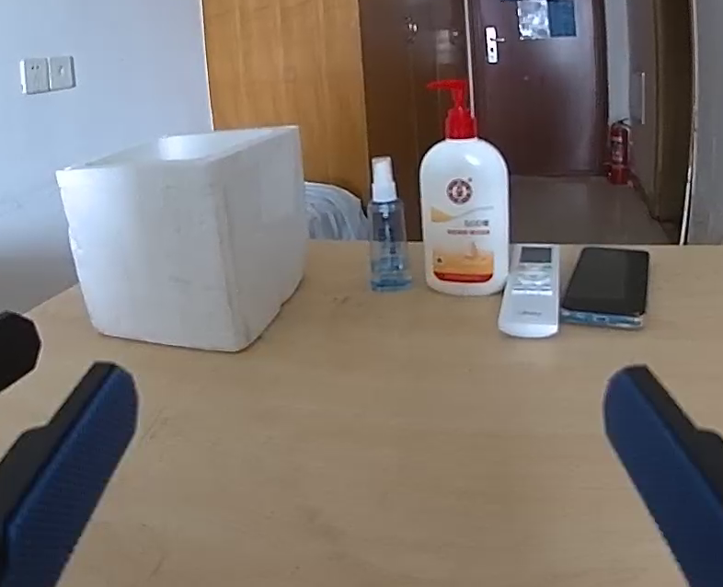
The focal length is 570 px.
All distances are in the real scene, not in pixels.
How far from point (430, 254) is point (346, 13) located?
1.412 m

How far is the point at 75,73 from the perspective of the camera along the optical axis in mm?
1298

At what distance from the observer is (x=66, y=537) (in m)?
0.078

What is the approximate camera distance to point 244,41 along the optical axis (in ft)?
5.872

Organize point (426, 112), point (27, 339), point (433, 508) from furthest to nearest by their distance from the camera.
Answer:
point (426, 112), point (433, 508), point (27, 339)

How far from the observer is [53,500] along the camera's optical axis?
7.7cm

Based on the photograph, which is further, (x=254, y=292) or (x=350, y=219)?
(x=350, y=219)

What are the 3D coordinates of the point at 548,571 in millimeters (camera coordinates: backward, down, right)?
(-237, 136, 87)

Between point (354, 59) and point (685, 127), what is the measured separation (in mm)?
1995

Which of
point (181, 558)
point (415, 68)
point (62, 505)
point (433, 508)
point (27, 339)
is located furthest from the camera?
point (415, 68)

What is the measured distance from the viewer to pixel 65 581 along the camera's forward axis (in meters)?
0.237

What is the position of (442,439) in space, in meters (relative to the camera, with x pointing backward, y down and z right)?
(-0.344, 0.092, 0.050)

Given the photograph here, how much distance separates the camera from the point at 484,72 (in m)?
3.898

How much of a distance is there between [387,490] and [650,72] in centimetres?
331.6

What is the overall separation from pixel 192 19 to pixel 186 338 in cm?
165.9

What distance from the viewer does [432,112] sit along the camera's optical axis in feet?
8.991

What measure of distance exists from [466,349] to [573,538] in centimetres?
20.8

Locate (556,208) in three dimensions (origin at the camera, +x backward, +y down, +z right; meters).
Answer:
(-3.334, -0.505, 1.210)

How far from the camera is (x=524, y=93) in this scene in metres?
3.874

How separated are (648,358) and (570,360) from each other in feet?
0.205

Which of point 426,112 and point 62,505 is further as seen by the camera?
point 426,112

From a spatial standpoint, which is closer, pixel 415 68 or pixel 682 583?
pixel 682 583

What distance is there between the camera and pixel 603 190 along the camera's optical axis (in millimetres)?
3573
